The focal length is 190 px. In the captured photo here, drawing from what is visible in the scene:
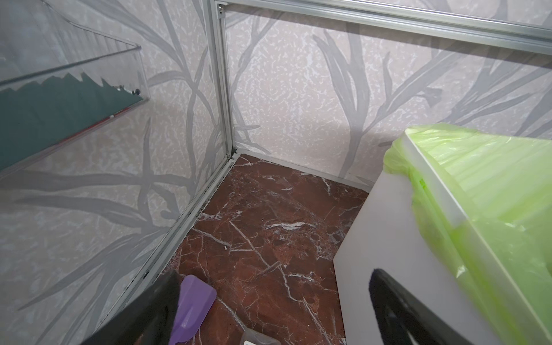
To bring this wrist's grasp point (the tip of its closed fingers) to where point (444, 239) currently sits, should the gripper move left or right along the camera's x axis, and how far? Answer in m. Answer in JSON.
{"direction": "right", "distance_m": 0.133}

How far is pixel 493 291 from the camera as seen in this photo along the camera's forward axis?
122 millimetres

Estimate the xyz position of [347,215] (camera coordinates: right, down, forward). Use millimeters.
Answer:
(193, 109, 514)

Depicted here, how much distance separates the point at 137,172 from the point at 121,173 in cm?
3.0

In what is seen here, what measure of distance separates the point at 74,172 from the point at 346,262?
456 millimetres

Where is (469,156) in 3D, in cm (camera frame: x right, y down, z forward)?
(22.7, -1.7, 22.5)

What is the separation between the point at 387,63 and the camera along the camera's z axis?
0.404 meters

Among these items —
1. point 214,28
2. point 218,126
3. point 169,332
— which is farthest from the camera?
point 218,126

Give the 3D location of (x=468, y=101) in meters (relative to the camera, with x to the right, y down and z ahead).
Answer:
(0.403, -0.138, 0.403)

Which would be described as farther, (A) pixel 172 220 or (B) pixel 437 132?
(A) pixel 172 220

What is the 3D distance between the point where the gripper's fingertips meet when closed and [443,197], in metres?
0.159

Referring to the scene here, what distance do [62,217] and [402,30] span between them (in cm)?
60.7

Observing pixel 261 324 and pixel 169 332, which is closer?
pixel 169 332

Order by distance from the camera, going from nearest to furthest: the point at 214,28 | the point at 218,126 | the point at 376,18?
the point at 376,18 < the point at 214,28 < the point at 218,126

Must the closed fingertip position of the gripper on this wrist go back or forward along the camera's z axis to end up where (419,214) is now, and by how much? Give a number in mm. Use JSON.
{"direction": "forward", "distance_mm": 82}

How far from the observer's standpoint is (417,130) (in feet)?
0.701

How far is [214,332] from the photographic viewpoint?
0.336 metres

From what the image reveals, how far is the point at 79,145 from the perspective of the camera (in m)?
0.271

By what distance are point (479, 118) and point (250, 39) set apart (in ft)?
1.744

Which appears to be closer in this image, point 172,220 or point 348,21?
point 348,21

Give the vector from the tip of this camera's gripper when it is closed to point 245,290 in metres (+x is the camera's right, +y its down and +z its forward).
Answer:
(-0.058, 0.168, 0.288)

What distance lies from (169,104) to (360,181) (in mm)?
547

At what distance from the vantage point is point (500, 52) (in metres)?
0.345

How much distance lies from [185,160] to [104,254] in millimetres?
236

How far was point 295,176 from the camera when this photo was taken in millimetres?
593

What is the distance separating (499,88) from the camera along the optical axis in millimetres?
376

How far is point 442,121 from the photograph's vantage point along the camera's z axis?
440 mm
